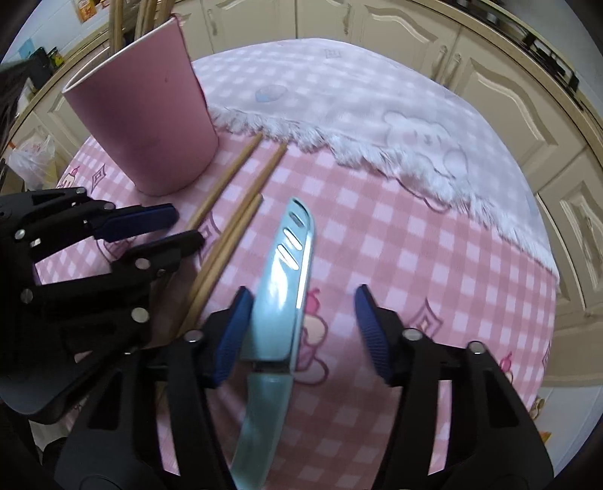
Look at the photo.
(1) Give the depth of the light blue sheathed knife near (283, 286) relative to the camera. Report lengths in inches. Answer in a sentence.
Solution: The light blue sheathed knife near (283, 286) has a depth from the camera of 4.6 inches.
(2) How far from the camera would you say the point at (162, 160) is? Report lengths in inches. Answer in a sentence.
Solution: From the viewpoint of this photo, the point at (162, 160) is 4.8 inches away.
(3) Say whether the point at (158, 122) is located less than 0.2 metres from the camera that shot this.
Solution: Yes
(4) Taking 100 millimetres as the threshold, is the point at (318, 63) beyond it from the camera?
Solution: Yes
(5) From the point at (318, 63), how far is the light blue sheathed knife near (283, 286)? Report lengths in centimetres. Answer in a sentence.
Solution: The point at (318, 63) and the light blue sheathed knife near (283, 286) are 23.6 centimetres apart.
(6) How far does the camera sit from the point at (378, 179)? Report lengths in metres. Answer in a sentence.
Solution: In this image, the depth of the point at (378, 179) is roughly 0.151 metres.
